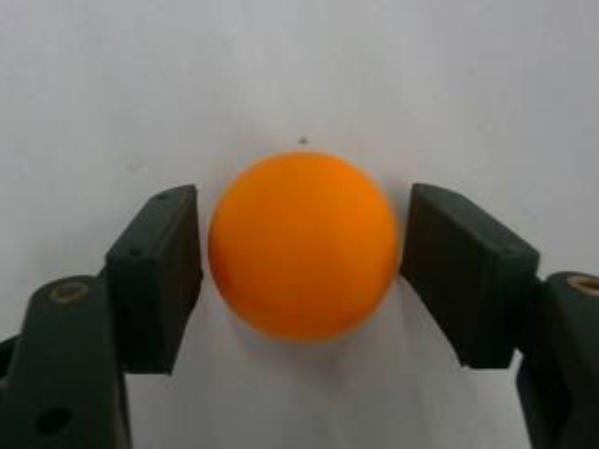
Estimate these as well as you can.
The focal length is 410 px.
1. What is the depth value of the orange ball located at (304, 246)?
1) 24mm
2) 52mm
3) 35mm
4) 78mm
4) 78mm
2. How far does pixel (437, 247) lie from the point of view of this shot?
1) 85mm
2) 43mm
1) 85mm
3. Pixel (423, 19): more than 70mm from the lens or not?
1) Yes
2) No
1) Yes
